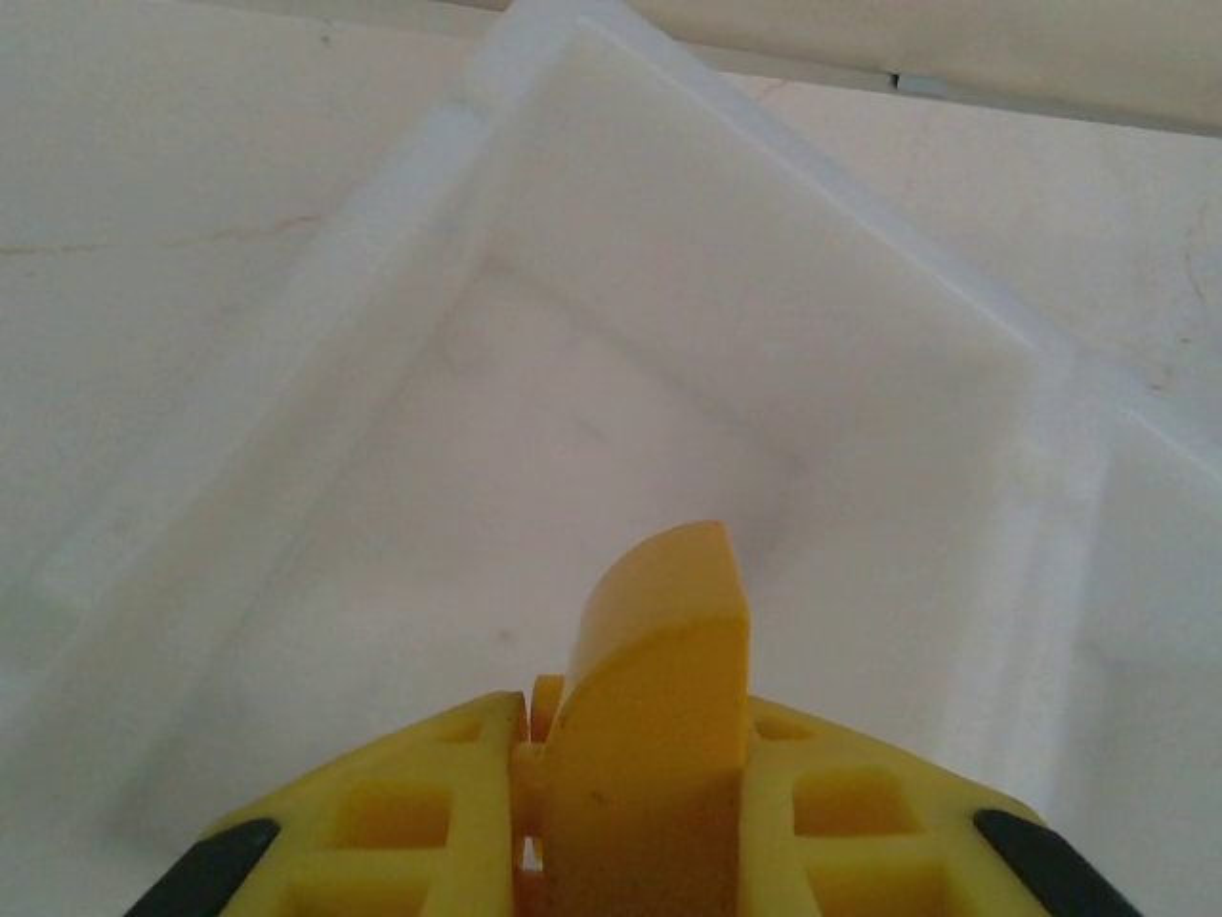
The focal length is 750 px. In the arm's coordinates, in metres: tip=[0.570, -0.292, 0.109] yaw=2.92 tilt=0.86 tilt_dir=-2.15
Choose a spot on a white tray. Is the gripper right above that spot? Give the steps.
White tray: at (604, 314)
Where the gripper would land: (492, 732)
Gap right in the image ≈ 0.019 m
Gap up in the image ≈ 0.096 m
Image right, in the arm's axes = (cos(yaw), sin(yaw)) = (cos(2.92), sin(2.92)) = (-0.976, 0.220)
Image up, in the arm's axes = (-sin(yaw), cos(yaw)) = (-0.220, -0.976)
Move = gap right × image right + gap up × image up = 0.019 × (-0.976, 0.220) + 0.096 × (-0.220, -0.976) = (-0.040, -0.090) m
Goal = tip + move = (0.570, -0.292) + (-0.040, -0.090) = (0.530, -0.382) m
Length of the move = √((-0.040)² + (-0.090)²) = 0.098 m
Lined up (within 0.02 m)? 0.098 ≥ 0.02, so no
